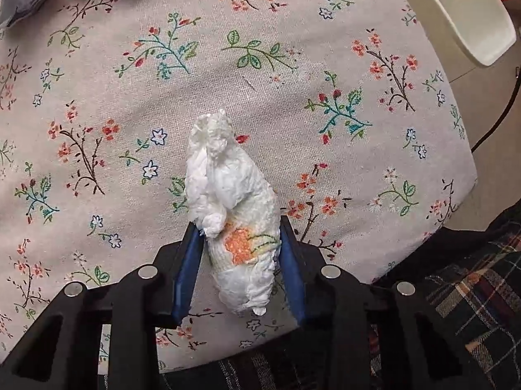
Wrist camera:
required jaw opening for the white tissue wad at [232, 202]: 36mm
